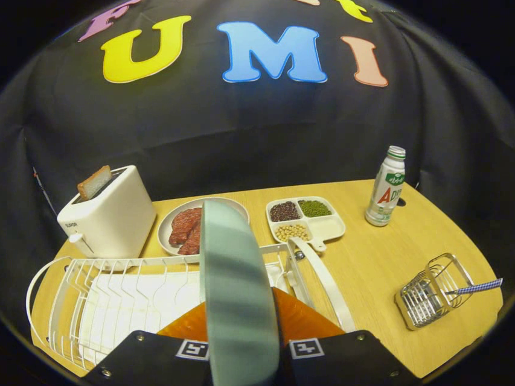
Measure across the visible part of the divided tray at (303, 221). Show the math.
Physical span ≈ 16.2 cm
Edge pixels: (268, 224), (345, 224)
Apparent span = 345 − 268 = 77 px
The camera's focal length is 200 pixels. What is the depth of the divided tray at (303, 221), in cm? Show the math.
Distance = focal length × physical span ÷ apparent span = 200 × 16.2 ÷ 77 = 42.1 cm
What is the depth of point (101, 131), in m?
0.433
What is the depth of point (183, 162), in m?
0.573
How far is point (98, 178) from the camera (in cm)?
30.8
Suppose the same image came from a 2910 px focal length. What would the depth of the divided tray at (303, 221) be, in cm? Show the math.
Distance = focal length × physical span ÷ apparent span = 2910 × 16.2 ÷ 77 = 612.2 cm
